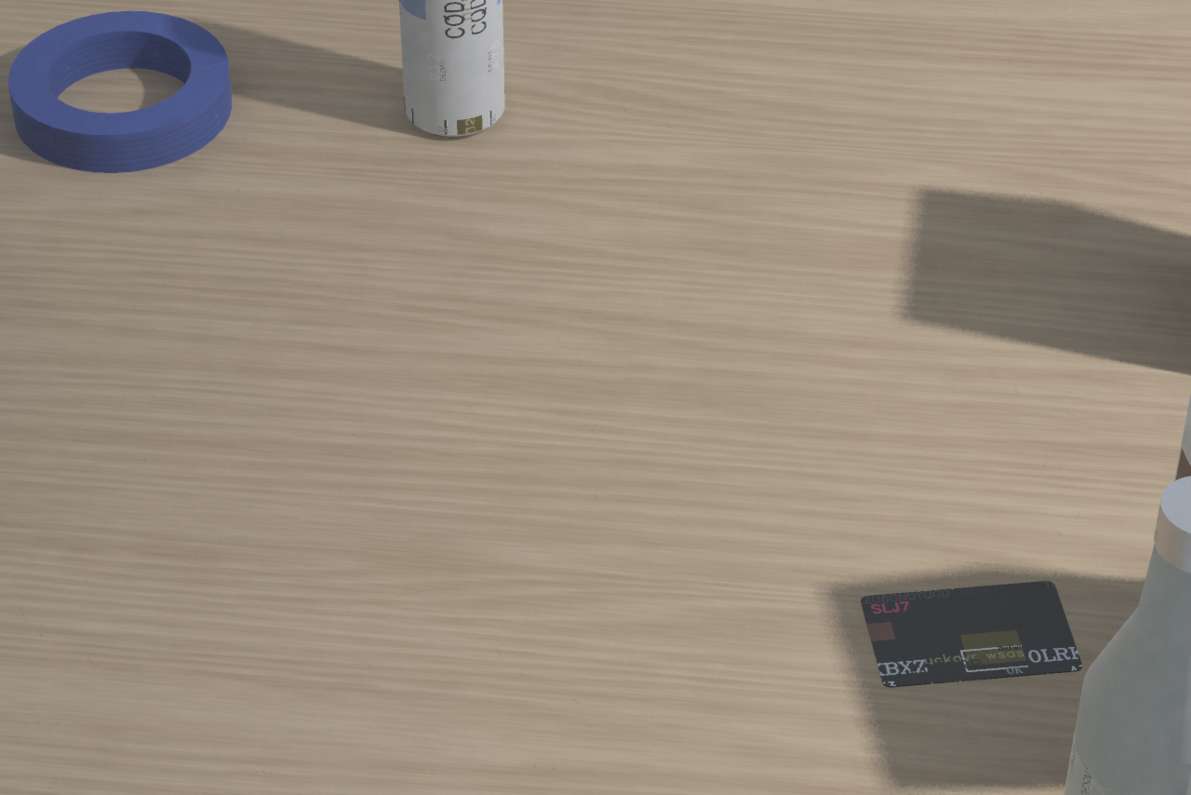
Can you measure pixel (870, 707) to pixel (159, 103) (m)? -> 0.53
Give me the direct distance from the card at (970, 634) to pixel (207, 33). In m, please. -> 0.56
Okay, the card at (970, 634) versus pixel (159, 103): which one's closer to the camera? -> card at (970, 634)
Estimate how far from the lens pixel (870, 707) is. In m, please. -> 1.17
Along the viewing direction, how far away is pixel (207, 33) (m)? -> 1.51
